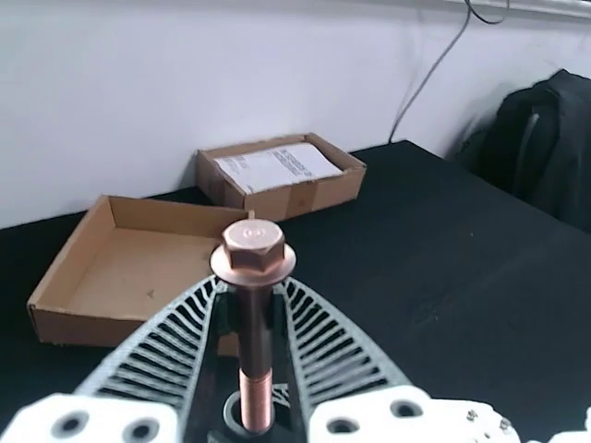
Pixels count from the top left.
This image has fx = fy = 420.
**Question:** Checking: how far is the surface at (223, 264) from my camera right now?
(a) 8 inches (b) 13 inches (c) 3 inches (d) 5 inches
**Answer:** (d)

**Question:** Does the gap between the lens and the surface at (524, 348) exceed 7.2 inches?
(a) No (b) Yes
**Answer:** (b)

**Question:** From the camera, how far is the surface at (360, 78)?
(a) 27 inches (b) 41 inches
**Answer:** (a)

